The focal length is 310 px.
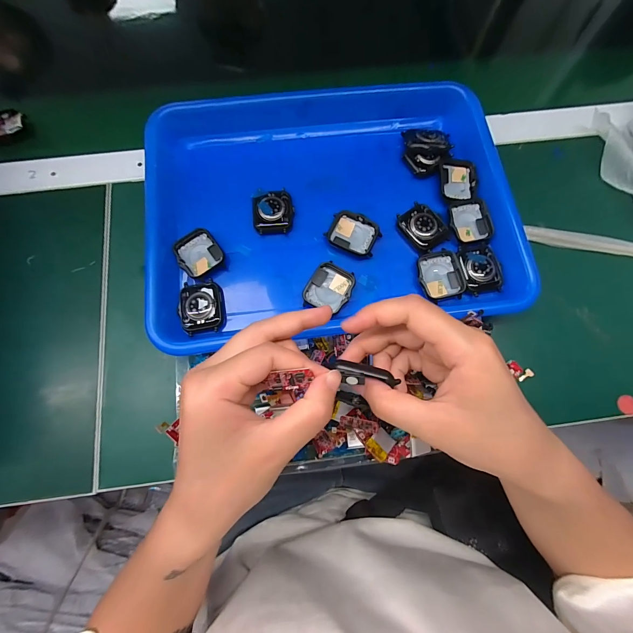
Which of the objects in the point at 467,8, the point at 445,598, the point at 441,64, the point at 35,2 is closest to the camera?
the point at 445,598

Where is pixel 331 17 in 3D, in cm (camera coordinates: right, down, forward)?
(7.1, -137.8, 145.2)

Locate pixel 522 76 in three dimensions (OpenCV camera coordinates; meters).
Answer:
(0.929, -1.085, 1.423)

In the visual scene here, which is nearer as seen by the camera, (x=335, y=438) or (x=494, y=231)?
(x=335, y=438)

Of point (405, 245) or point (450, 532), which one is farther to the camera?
point (450, 532)

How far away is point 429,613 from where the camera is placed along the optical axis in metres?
0.210

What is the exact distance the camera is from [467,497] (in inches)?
13.72

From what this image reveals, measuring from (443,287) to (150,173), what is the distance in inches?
11.13

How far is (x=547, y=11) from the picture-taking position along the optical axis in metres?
1.230

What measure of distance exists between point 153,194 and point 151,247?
0.173ft

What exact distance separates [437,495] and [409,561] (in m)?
0.108

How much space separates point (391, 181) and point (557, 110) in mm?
231

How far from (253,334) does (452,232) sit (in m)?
0.213

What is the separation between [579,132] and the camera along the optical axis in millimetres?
354

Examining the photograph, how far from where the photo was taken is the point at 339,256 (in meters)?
0.292

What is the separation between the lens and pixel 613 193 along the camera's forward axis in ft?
1.089

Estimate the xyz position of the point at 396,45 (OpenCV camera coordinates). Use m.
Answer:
(0.396, -1.350, 1.567)

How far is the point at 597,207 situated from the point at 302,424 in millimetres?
405

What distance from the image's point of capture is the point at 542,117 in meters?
0.373

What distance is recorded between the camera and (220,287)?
0.279 metres

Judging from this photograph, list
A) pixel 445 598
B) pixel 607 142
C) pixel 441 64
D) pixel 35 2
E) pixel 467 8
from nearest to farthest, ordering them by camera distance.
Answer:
pixel 445 598
pixel 607 142
pixel 35 2
pixel 467 8
pixel 441 64

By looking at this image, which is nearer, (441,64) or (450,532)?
(450,532)

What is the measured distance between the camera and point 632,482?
541mm
